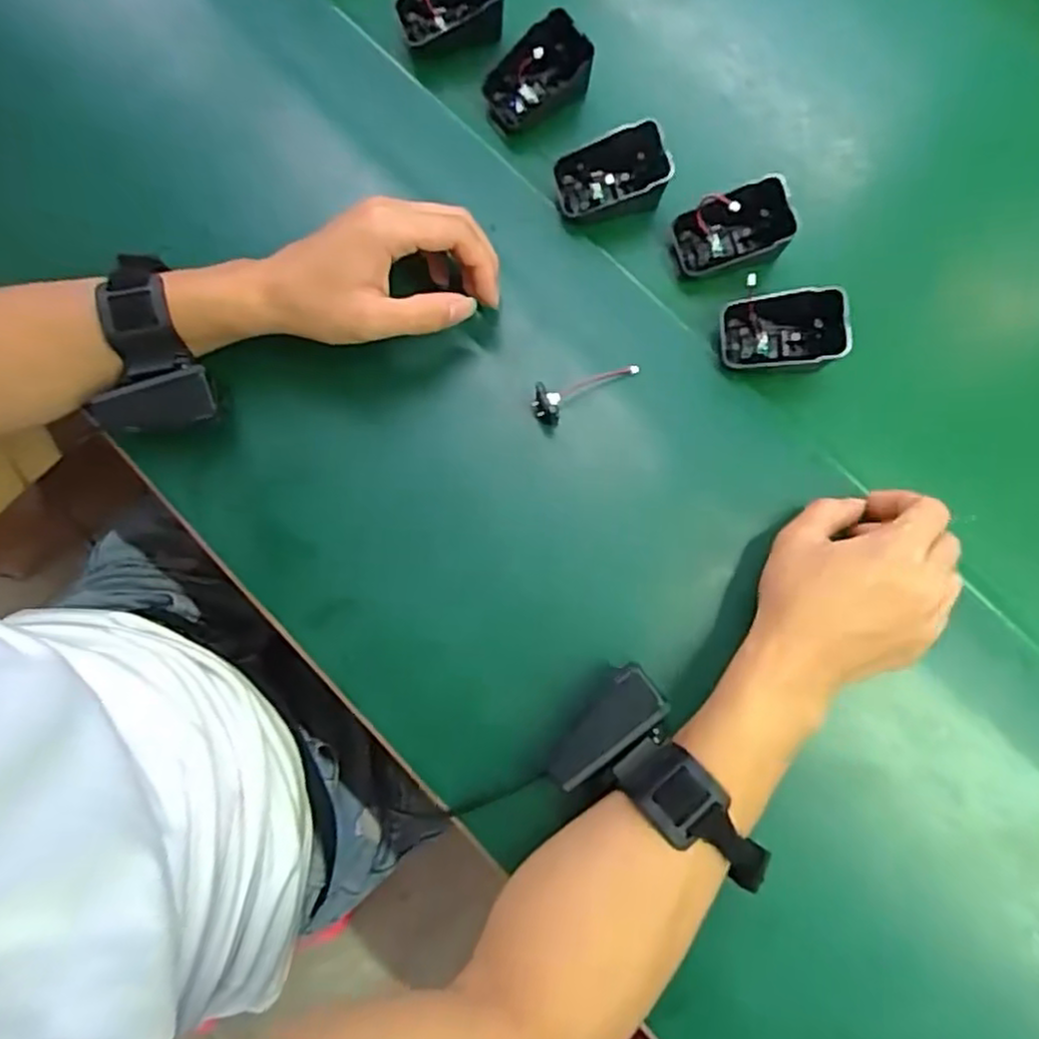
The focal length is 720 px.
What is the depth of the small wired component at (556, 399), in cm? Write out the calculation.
Edge pixels: (533, 395), (639, 373)
Real size ≈ 6.4 cm
Apparent size = √((639 − 533)² + (395 − 373)²) = 108 px
Depth = focal length × real size ÷ apparent size = 720 × 6.4 ÷ 108 = 42.7 cm
